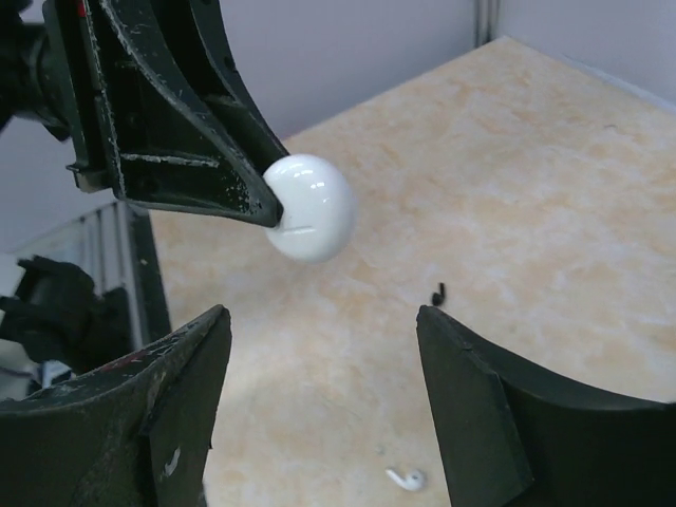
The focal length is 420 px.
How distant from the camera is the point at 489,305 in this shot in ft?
1.43

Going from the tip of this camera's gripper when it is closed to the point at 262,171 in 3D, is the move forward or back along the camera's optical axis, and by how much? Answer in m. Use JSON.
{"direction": "forward", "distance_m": 0.051}

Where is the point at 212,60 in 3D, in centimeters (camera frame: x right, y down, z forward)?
(-5.9, -9.2, 19.4)

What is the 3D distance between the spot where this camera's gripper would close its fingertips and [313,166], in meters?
0.06

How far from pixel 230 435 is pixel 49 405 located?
1.285 ft

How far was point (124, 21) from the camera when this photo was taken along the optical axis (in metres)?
0.16

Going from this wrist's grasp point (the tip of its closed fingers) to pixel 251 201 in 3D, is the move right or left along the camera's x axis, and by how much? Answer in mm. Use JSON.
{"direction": "left", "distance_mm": 33}

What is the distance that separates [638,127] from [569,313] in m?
0.31

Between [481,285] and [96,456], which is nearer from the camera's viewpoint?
[96,456]

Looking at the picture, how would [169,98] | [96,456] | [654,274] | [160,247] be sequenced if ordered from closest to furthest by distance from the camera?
[96,456] < [169,98] < [654,274] < [160,247]

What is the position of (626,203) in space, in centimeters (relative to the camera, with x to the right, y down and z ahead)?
(33.4, -6.2, 47.2)

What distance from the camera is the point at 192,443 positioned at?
0.10m

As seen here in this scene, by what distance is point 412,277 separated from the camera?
0.48 metres

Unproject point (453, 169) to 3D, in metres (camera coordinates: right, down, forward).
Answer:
(0.160, -0.121, 0.572)

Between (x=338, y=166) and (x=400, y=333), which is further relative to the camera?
(x=338, y=166)

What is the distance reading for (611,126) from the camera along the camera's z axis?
0.55m

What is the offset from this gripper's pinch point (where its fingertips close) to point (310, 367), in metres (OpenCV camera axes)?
(-0.026, 0.097, 0.292)

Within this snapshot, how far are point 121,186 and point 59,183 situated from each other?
1.921 feet

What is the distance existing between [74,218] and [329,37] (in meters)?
0.53

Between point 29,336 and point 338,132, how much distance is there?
0.51 metres

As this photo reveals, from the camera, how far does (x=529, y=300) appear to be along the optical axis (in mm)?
429

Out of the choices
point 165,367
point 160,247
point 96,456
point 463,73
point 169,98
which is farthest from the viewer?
point 463,73

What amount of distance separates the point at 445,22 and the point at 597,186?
0.44 m

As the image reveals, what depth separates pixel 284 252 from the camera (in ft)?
0.61

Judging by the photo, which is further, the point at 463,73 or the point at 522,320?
the point at 463,73

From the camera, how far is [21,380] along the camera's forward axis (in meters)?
0.52

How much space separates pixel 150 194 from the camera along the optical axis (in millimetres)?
199
